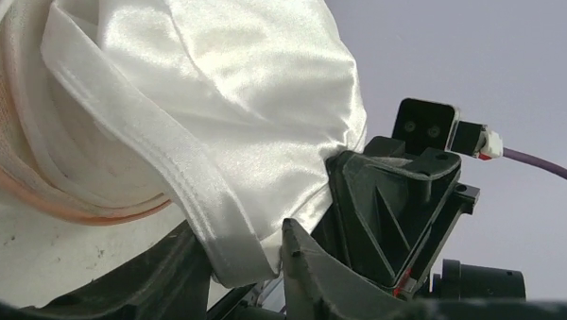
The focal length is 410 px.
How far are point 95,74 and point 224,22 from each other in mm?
61

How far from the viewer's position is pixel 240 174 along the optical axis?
0.474 feet

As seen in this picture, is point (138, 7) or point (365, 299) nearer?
point (365, 299)

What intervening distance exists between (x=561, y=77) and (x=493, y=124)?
4.46 inches

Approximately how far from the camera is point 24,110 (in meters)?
0.158

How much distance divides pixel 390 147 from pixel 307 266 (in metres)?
0.197

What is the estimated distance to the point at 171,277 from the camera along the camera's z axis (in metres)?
0.086

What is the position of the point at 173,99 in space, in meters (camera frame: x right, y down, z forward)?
(-0.039, -0.021, 0.144)

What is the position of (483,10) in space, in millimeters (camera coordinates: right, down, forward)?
(313, -234, 671)

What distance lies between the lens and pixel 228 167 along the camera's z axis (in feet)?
0.462

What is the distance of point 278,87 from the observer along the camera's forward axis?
0.177 meters

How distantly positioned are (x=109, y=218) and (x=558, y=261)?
2.343 ft

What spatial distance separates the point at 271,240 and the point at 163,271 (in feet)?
0.185

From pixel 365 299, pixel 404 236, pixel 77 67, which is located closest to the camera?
pixel 365 299

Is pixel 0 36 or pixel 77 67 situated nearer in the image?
pixel 77 67

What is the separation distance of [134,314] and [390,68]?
699 millimetres

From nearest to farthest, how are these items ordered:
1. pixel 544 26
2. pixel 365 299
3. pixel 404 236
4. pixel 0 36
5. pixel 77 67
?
pixel 365 299 → pixel 77 67 → pixel 0 36 → pixel 404 236 → pixel 544 26

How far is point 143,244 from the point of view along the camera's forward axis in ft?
0.907

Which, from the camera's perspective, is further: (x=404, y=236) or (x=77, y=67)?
(x=404, y=236)

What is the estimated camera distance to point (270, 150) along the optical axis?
0.158 meters

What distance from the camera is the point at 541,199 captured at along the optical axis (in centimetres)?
66.4

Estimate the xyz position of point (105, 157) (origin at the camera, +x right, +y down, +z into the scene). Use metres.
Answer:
(-0.098, -0.002, 0.218)

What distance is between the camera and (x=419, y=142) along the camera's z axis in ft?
1.018
